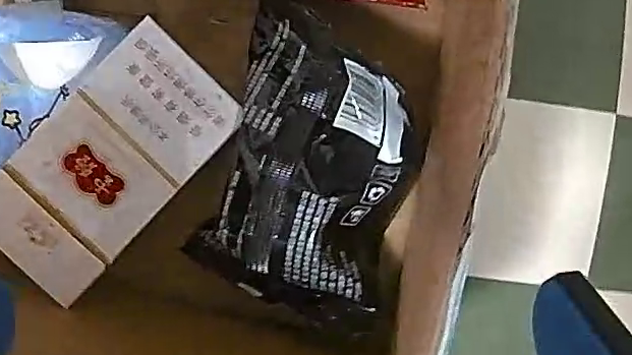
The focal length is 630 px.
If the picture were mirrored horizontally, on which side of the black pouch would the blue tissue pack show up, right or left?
Right.
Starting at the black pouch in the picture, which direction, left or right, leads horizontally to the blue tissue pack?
Left.
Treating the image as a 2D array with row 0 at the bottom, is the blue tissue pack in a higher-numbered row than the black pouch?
Yes.
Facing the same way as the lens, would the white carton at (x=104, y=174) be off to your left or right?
Left.
